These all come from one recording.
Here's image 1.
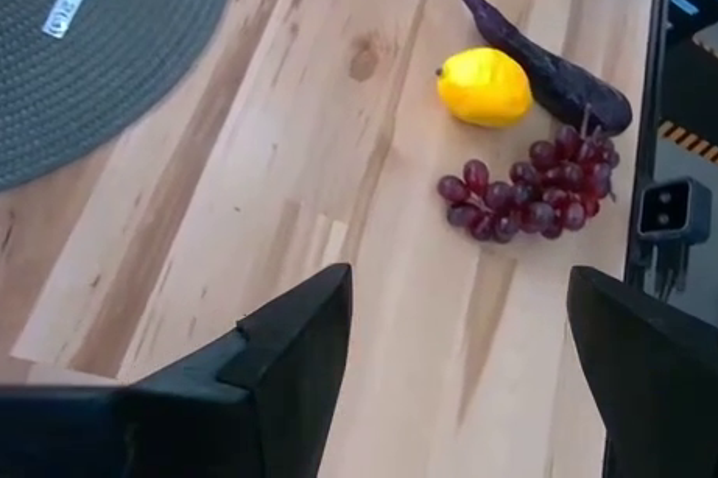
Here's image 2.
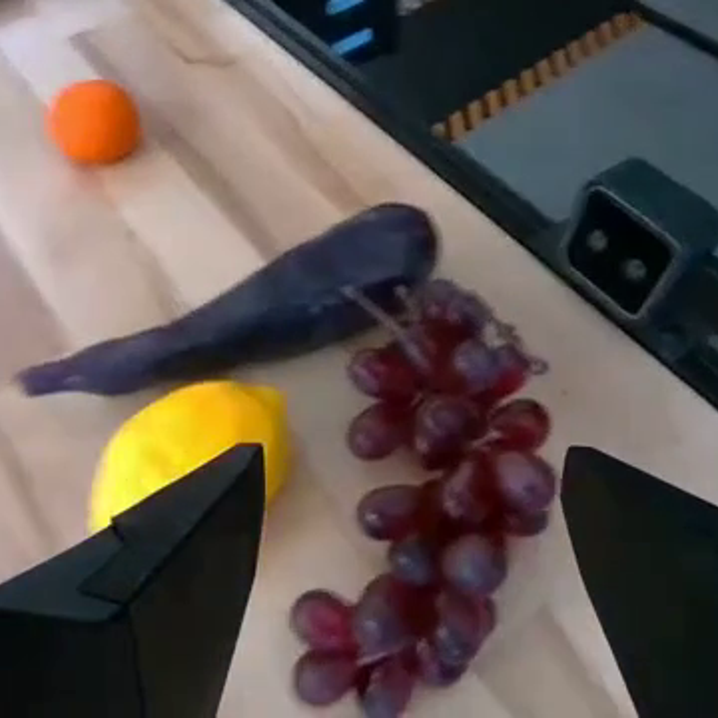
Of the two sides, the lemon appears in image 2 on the left.
